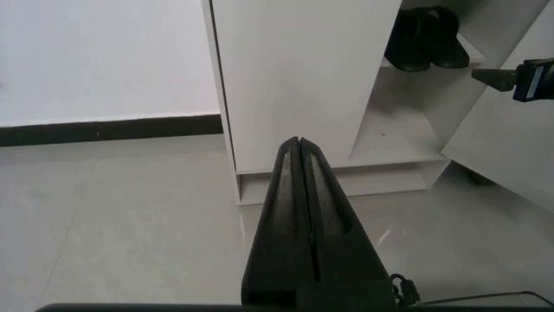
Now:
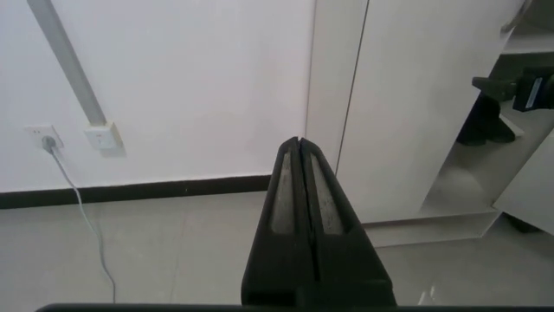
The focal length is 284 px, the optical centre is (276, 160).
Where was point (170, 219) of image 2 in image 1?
[75, 166]
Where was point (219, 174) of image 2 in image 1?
[130, 114]
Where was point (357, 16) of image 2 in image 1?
out of view
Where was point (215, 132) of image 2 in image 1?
[109, 57]
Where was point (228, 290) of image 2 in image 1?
[126, 247]
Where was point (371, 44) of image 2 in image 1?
out of view
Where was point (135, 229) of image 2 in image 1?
[31, 176]
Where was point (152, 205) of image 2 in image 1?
[57, 150]
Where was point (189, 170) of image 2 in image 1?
[90, 107]
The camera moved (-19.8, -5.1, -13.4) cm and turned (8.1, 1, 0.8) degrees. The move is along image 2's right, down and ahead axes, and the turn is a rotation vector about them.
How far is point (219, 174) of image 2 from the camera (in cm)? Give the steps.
In image 1: (130, 114)
Lens distortion: small
With the camera's turn undone = (130, 114) rotated by (-8.1, -1, -0.8) degrees = (125, 156)
Shift in x = 125 − 219 = -94 px
Pixels from centre = 125 − 276 = -151 px
Depth = (focal length × move right − pixels from centre × move ahead) ÷ shift = (284 × (-19.8) − (-151) × (-13.4)) ÷ (-94) = (-5623.2 − 2023.4) ÷ (-94) = -7646.6 ÷ (-94) = 81.3 cm
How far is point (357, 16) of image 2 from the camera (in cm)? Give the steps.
In image 1: out of view, so can't triangulate
Depth by eye ≈ 35.8 cm
